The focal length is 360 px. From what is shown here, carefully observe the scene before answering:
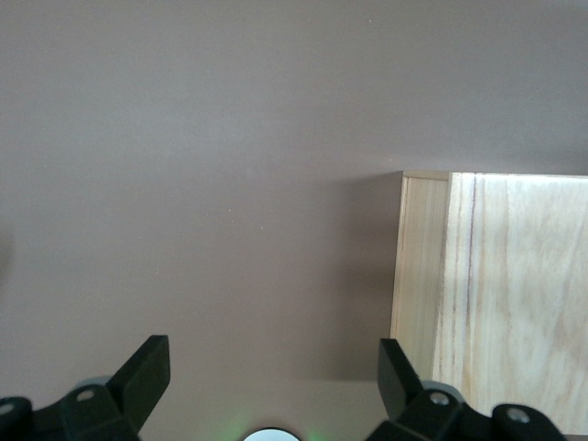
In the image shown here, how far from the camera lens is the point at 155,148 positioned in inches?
25.17

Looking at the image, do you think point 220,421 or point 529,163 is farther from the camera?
point 220,421

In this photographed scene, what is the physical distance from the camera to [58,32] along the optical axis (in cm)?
61.3

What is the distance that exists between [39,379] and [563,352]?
909 mm

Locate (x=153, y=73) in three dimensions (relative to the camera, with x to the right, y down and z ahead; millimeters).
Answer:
(-251, -264, 621)

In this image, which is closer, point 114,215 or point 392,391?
point 392,391

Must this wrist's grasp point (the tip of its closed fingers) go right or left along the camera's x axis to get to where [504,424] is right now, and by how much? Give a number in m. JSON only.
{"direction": "right", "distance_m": 0.065}

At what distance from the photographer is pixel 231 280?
67.2 centimetres

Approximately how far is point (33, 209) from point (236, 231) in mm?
383

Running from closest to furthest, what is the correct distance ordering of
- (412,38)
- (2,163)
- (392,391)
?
(392,391) < (412,38) < (2,163)

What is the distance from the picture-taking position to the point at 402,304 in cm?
62.2

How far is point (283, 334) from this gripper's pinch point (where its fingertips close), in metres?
0.543

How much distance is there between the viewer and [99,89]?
626 mm

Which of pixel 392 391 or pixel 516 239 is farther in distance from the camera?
pixel 516 239

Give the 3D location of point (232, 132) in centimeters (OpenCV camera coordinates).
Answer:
(-11.4, -16.3, 63.3)

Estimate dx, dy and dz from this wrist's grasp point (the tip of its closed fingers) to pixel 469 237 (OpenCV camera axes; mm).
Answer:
(222, -46, 269)

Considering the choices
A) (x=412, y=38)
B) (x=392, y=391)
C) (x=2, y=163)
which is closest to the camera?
(x=392, y=391)

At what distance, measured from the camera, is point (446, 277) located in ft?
1.442

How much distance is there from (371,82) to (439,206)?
0.917 feet

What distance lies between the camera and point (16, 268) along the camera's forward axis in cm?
67.6

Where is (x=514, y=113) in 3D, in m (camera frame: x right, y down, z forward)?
(0.381, -0.195, 0.619)

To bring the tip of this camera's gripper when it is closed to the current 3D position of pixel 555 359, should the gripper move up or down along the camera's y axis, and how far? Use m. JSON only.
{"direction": "down", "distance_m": 0.114}

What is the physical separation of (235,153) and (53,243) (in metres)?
0.387

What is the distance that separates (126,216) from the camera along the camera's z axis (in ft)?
2.159

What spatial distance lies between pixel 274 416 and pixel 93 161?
602 millimetres

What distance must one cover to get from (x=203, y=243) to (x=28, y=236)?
0.333 m

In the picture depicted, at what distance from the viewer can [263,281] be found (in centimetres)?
67.1
